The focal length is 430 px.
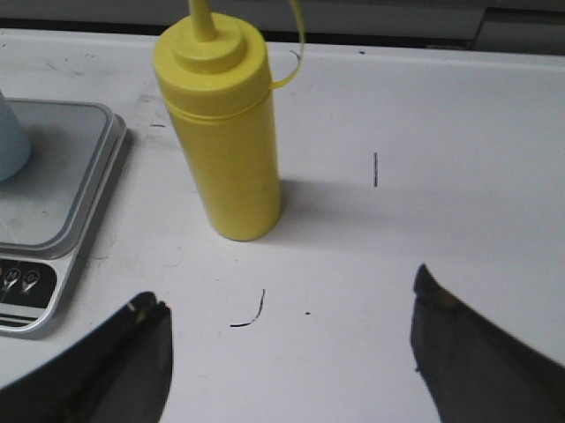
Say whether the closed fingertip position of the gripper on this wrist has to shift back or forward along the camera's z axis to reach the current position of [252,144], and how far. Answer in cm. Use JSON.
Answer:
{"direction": "forward", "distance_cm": 14.5}

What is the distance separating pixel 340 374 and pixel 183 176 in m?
0.212

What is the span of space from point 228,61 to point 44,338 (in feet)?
0.798

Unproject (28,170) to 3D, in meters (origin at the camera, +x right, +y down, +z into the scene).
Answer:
(-0.201, -0.025, 0.351)

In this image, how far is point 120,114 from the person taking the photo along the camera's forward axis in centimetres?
43.4

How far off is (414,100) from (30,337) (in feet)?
1.283

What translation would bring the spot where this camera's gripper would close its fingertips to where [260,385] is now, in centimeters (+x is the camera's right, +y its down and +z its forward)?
(-1.6, 9.4, 18.1)

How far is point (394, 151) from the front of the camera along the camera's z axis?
0.401 meters

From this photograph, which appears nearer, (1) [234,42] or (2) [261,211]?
(1) [234,42]

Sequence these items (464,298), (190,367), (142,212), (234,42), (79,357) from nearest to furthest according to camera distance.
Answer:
(79,357) < (234,42) < (190,367) < (464,298) < (142,212)

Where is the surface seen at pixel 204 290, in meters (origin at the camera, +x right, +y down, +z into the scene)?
(-0.058, 0.069, 0.335)

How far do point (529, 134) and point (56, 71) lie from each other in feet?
1.574

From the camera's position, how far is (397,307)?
324 millimetres

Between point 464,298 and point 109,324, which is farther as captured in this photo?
point 464,298

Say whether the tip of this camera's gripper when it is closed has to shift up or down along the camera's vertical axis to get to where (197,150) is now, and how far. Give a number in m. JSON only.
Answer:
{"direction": "up", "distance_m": 0.062}

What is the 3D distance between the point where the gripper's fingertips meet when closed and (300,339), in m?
0.208

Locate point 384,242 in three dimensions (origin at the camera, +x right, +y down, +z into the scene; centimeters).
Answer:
(8.5, 3.4, 35.2)

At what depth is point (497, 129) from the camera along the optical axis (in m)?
0.412

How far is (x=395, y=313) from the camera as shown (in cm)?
32.2

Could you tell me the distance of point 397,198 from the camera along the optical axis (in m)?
0.374

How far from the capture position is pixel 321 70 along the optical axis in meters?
0.462

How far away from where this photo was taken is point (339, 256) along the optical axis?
0.347 m

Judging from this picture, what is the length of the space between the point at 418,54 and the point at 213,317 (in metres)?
0.347

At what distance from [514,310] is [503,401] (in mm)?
288

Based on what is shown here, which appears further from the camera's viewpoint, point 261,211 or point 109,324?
point 261,211

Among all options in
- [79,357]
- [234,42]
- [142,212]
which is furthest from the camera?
[142,212]

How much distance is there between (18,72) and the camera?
46.8 cm
